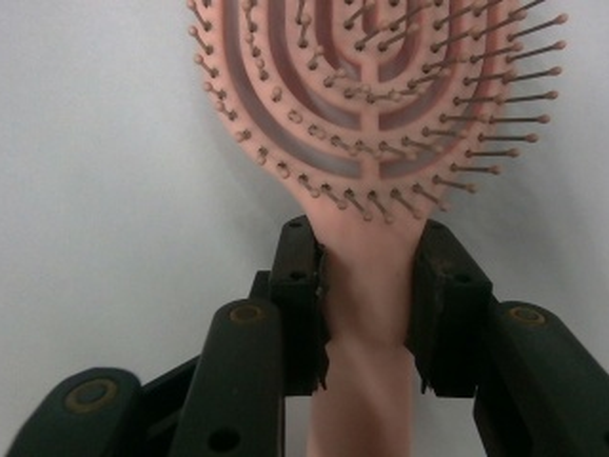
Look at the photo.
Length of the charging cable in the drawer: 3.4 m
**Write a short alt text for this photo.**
A black gripper holds a pink hairbrush by its handle against a plain pale background.

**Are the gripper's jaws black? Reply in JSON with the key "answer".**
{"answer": "yes"}

**Quick check: how far is the pink hairbrush @ (375, 105) from the point at (71, 277)? Tell me briefly.**
Around 86 millimetres.

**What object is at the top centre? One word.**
Hairbrush

**the point at (61, 233) further from lens than the pink hairbrush @ (375, 105)
Answer yes or no.**
Yes

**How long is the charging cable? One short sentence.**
The charging cable is 3.4 m long.

